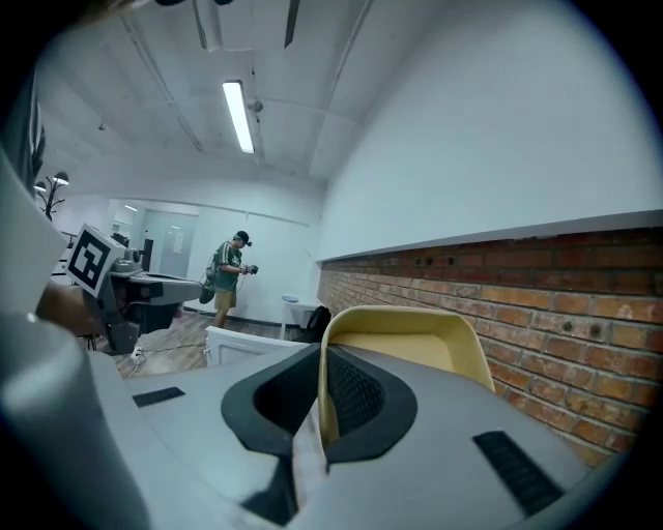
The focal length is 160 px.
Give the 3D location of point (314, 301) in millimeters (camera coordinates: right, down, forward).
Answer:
(-254, 545, 2385)

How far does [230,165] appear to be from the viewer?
2.497m

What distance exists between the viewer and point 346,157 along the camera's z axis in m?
1.888

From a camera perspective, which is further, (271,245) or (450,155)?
(271,245)

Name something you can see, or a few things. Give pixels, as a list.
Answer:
- container [406,341]

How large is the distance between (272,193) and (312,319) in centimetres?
246.9

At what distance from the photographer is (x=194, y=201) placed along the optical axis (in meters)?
2.344

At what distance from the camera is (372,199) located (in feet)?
3.391

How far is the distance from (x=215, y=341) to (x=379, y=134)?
163.7 cm

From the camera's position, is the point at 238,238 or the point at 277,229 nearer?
the point at 238,238

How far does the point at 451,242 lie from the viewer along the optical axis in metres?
0.496

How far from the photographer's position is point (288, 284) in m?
2.853

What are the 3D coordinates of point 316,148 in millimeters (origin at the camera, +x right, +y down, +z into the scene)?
(-221, -1824, 2078)

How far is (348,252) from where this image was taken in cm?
132.0

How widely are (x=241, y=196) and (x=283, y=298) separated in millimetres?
2124

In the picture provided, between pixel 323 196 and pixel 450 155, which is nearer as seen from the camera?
pixel 450 155

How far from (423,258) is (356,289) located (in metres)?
0.730

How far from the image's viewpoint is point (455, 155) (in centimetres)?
41.7
